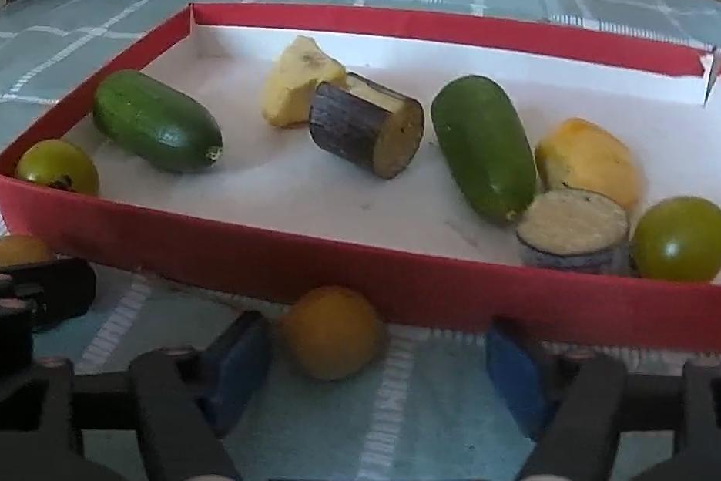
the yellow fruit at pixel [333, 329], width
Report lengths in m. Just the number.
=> 0.025
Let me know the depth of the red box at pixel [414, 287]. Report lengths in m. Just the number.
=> 0.159
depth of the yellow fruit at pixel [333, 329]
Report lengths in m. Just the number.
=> 0.146
